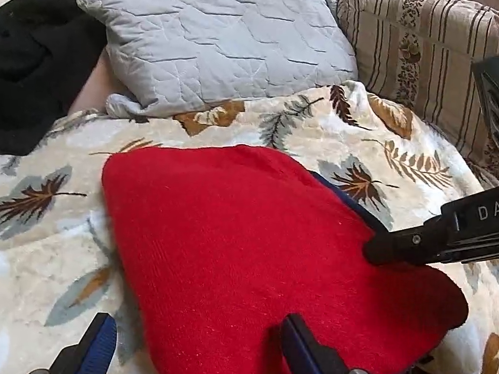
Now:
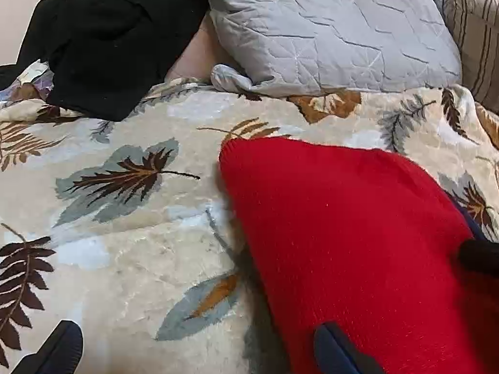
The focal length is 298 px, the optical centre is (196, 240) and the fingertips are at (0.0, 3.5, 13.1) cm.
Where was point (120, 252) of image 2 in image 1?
[17, 262]
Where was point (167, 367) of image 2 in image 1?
[53, 347]
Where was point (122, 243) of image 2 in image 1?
[20, 255]
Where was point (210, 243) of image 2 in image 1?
[89, 246]
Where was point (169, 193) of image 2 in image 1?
[60, 210]
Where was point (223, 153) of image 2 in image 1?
[104, 169]
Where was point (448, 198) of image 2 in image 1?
[313, 177]
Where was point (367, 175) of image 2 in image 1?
[226, 168]
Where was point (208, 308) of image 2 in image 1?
[85, 296]
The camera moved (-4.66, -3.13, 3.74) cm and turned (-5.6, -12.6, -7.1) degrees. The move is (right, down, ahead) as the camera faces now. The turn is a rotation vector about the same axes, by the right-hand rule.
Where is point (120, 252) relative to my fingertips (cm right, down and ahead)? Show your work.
In image 1: (17, 262)
Lens distortion: significant, but it mostly cancels in the depth
Without the rotation = (17, 262) rotated by (5.6, 12.6, 7.1) degrees = (97, 216)
Shift in y = 216 - 252 = -36 px
Pixels from centre = 216 - 240 = -24 px
Depth = (focal length * move down - pixels from centre * move ahead) / shift = (298 * (-3.13) - (-24) * 3.74) / (-36) = (-932.74 - (-89.76)) / (-36) = -842.98 / (-36) = 23.4 cm
Right of the camera = (x - centre x) * depth / focal length = (120 - 196) * 23.4 / 298 = -6.0 cm
Down from the camera = (y - centre y) * depth / focal length = (252 - 240) * 23.4 / 298 = 0.9 cm
From the fingertips = (right, down, depth) - fingertips = (-6.0, 0.9, 23.4) - (0.0, 3.5, 13.1) = (-6.0, -2.6, 10.3) cm
Between the fingers? no
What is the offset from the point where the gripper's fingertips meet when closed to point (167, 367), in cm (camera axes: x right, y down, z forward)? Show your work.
In image 1: (53, 347)
Lens distortion: significant, but it mostly cancels in the depth
Without the rotation = (53, 347) rotated by (5.6, 12.6, 7.1) degrees = (121, 296)
Shift in y = 296 - 367 = -71 px
Pixels from centre = 296 - 240 = 56 px
Depth = (focal length * move down - pixels from centre * move ahead) / shift = (298 * (-3.13) - 56 * 3.74) / (-71) = (-932.74 - 209.44) / (-71) = -1142.18 / (-71) = 16.1 cm
Right of the camera ≈ -1.7 cm
Down from the camera ≈ 7.4 cm
From the fingertips = (right, down, depth) - fingertips = (-1.7, 7.4, 16.1) - (0.0, 3.5, 13.1) = (-1.7, 3.9, 3.0) cm
Between the fingers? no
